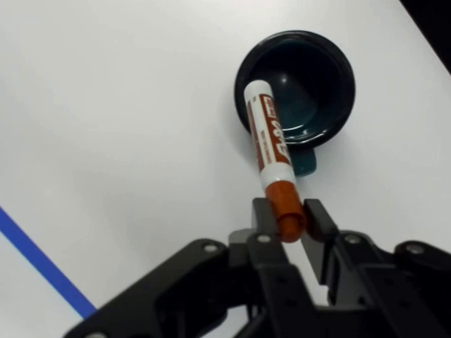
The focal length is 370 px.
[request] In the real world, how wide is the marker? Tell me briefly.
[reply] The physical width of the marker comes out to 0.7in.
